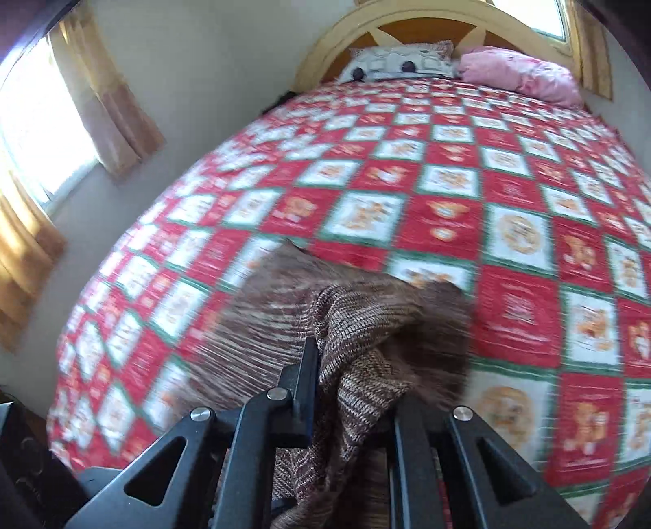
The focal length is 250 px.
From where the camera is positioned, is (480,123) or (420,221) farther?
(480,123)

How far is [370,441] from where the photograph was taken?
2.72 inches

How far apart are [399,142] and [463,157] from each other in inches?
5.02

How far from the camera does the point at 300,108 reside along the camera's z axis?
2.627ft

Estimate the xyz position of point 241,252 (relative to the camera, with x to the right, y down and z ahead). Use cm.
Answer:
(-11.4, -3.7, 31.7)

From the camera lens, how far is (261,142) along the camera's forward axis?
2.087 ft

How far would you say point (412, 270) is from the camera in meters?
0.230

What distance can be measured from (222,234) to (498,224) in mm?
378

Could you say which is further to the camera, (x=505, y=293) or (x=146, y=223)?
(x=146, y=223)

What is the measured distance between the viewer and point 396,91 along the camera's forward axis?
0.678 meters

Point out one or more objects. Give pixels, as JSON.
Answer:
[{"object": "pink pillow", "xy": [525, 73]}, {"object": "curved wooden headboard", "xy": [407, 24]}, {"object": "grey patterned pillow", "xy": [399, 61]}, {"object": "sweater", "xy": [366, 325]}]

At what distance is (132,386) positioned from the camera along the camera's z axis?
0.230m

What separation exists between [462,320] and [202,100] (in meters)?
1.889

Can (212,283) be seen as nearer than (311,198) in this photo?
Yes

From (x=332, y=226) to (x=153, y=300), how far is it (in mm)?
297

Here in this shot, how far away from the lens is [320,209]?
321mm

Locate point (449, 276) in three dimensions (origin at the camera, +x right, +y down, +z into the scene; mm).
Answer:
(113, -3, 214)

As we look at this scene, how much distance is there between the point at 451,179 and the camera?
11.70 inches
